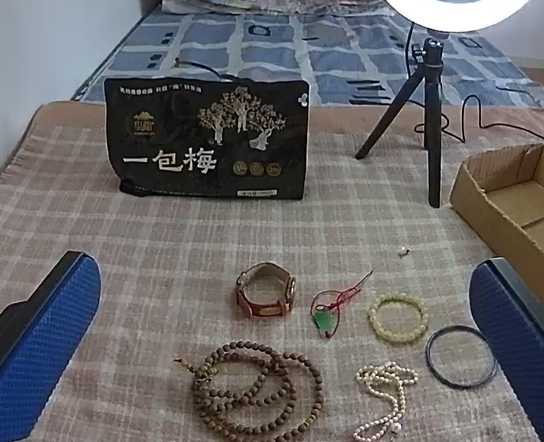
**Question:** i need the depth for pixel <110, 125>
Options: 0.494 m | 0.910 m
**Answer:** 0.494 m

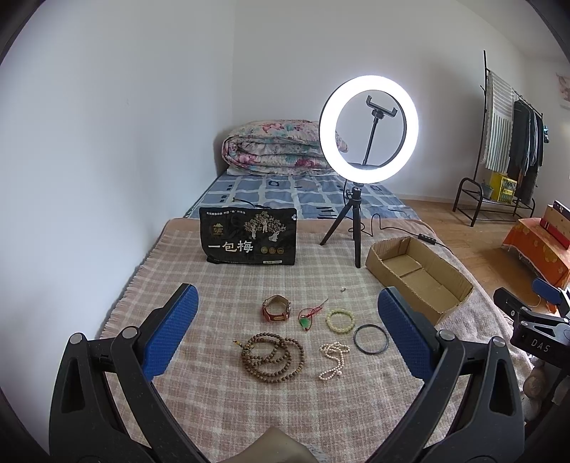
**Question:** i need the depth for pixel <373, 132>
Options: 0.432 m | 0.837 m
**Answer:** 0.432 m

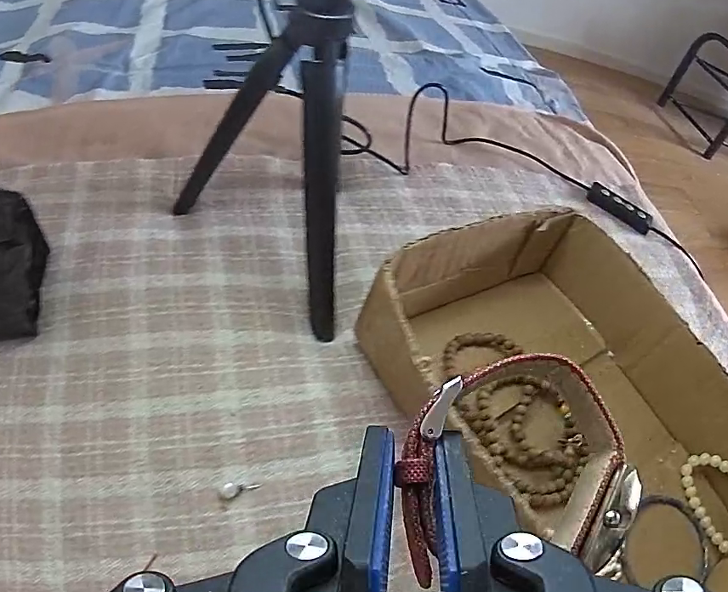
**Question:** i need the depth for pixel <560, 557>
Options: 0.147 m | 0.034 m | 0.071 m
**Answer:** 0.071 m

